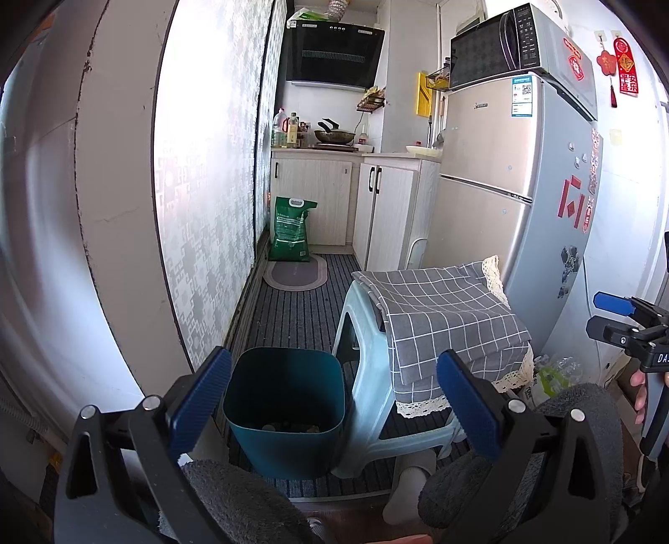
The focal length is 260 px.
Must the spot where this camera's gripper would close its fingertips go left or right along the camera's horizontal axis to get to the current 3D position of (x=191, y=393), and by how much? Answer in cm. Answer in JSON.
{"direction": "left", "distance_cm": 4.9}

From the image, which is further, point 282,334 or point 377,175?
point 377,175

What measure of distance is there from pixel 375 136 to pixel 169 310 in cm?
180.1

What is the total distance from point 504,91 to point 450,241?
0.471 meters

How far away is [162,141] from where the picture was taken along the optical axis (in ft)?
0.979

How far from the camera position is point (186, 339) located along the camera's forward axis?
0.459 m

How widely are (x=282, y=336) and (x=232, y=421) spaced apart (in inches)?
23.29

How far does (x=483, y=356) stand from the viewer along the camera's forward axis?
373 mm

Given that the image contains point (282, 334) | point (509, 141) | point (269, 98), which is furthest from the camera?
point (269, 98)

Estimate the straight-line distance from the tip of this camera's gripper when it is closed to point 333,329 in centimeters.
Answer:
97.3

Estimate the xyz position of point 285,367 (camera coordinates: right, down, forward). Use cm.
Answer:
(-10.9, 21.3, 57.1)

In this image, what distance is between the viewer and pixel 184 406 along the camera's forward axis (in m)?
0.067

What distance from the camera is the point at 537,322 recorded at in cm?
59.0

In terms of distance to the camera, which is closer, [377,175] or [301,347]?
[301,347]

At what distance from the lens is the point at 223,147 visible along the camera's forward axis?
2.017 feet

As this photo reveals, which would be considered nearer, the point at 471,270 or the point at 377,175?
the point at 471,270

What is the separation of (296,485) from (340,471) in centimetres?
11.5

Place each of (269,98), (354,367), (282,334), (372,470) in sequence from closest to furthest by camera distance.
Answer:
1. (372,470)
2. (354,367)
3. (282,334)
4. (269,98)

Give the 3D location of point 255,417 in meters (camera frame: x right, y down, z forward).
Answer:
(-0.206, 0.376, 0.594)

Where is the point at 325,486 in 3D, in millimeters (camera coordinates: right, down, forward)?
(-17, 517, 480)

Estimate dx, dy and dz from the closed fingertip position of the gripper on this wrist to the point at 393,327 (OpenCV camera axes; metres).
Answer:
(0.092, 0.041, 0.241)

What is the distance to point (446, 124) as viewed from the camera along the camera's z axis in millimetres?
669

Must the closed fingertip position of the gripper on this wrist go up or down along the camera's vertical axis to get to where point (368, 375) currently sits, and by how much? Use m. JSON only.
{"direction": "down", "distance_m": 0.132}

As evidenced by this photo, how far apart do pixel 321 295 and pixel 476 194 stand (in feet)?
3.056

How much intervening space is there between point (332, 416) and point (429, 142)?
172.6cm

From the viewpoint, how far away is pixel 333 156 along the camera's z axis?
1.542 m

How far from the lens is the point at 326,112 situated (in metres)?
1.796
